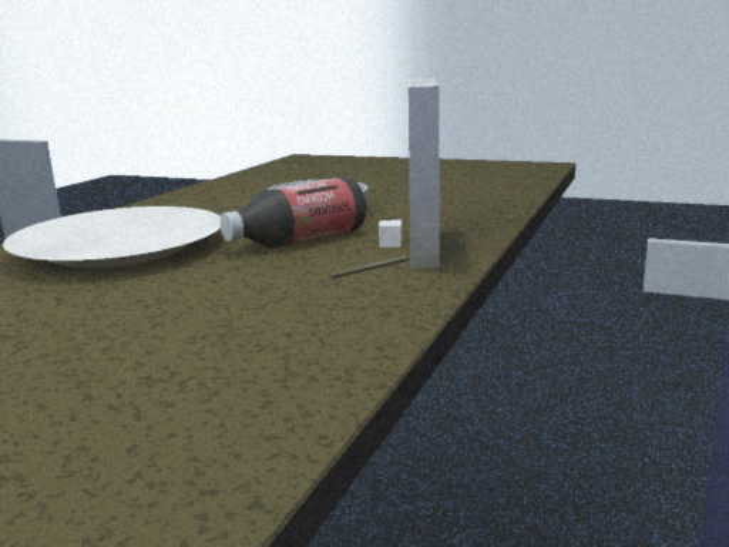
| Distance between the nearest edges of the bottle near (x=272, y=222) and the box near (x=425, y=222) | 5.1 cm |
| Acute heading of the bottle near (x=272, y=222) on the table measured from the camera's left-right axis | 36 deg |
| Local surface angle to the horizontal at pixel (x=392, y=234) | 90 deg |
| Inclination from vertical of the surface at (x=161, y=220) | 67 deg |
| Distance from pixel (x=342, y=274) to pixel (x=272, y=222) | 11.8 cm |
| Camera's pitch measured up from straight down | 72 deg |
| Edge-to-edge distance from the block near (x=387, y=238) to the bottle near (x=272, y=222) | 3.2 cm |
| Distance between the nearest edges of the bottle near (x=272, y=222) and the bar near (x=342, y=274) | 10.3 cm |
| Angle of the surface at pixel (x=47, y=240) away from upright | 68 deg |
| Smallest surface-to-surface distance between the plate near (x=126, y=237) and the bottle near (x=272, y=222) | 1.0 cm |
